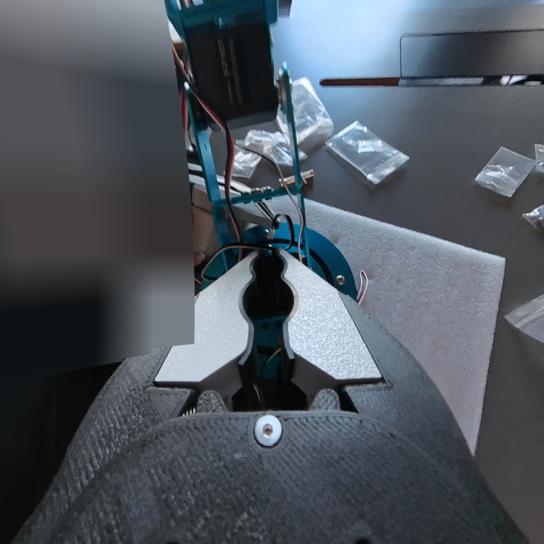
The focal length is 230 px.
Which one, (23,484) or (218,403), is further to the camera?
(23,484)

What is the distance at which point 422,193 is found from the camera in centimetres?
27.5

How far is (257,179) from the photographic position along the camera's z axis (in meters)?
0.307

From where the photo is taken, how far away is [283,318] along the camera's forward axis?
149mm

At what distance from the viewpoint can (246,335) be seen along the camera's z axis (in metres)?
0.078

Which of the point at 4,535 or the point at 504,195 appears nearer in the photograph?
the point at 4,535

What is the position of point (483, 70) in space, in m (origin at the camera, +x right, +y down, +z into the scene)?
(0.299, -0.285, 0.323)

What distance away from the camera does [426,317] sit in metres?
0.228

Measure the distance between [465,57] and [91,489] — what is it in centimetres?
55.7

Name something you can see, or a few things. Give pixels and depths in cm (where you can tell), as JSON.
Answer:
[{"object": "dark table", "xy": [427, 123], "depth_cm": 30.5}, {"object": "black-and-white servo wire", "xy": [235, 246]}]

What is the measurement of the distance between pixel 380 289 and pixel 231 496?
0.776 feet

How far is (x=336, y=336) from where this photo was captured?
77 millimetres

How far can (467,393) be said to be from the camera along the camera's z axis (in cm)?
20.5

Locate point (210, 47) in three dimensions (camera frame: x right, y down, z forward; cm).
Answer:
(-3.1, -11.3, 11.5)

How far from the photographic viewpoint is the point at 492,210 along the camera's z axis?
258mm

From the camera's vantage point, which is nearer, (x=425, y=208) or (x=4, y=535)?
(x=4, y=535)

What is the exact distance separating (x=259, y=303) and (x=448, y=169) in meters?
0.299

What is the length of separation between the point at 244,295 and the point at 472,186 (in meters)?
0.324
